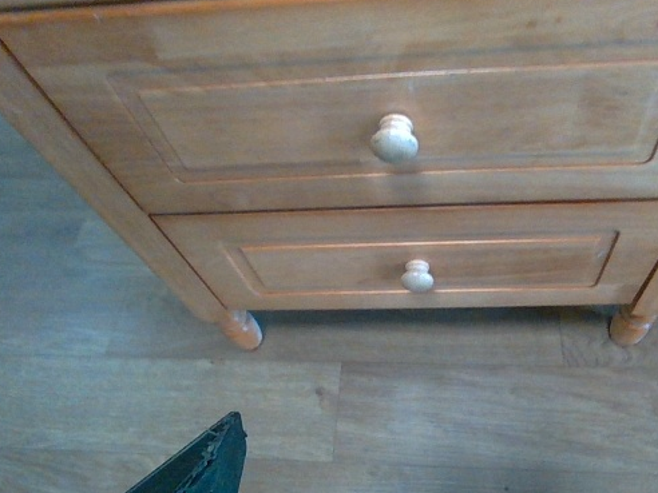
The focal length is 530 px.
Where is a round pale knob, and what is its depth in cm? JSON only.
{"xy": [395, 143], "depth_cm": 27.8}
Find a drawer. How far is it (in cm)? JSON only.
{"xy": [582, 253], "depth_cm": 40.0}
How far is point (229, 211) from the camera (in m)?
0.365
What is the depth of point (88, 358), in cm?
62.4
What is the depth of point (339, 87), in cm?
26.9
